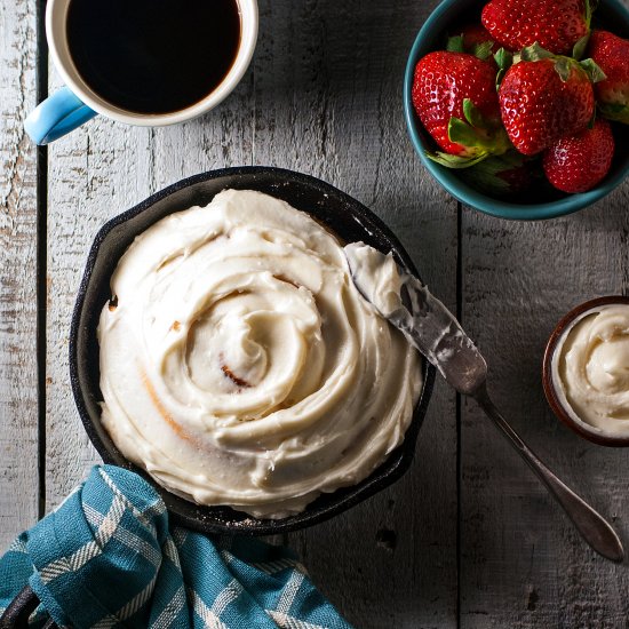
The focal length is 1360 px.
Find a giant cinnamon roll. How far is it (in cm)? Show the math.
Pixel: (249, 359)
Edges: (137, 238), (359, 480)
Apparent span = √((359 - 137)² + (480 - 238)²) = 328 px
Physical span ≈ 13.8 cm
Distance from the camera = focal length · physical span / apparent span = 1360 · 13.8 / 328 = 57.2 cm
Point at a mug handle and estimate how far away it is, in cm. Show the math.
Pixel: (57, 117)
Edges: (26, 132), (84, 103)
Apparent span = √((84 - 26)² + (132 - 103)²) = 65 px
Physical span ≈ 2.8 cm
Distance from the camera = focal length · physical span / apparent span = 1360 · 2.8 / 65 = 58.6 cm
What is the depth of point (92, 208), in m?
0.659
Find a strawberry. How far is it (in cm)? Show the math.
Pixel: (459, 106)
Edges: (438, 52), (478, 160)
Apparent span = √((478 - 438)² + (160 - 52)²) = 115 px
Physical span ≈ 4.9 cm
Distance from the camera = focal length · physical span / apparent span = 1360 · 4.9 / 115 = 57.9 cm
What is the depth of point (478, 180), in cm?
60.6
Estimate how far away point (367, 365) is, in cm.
57.3
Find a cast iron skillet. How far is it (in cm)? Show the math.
Pixel: (97, 296)
Edges: (197, 176), (269, 533)
Apparent span = √((269 - 197)² + (533 - 176)²) = 364 px
Physical span ≈ 15.9 cm
Distance from the camera = focal length · physical span / apparent span = 1360 · 15.9 / 364 = 59.4 cm
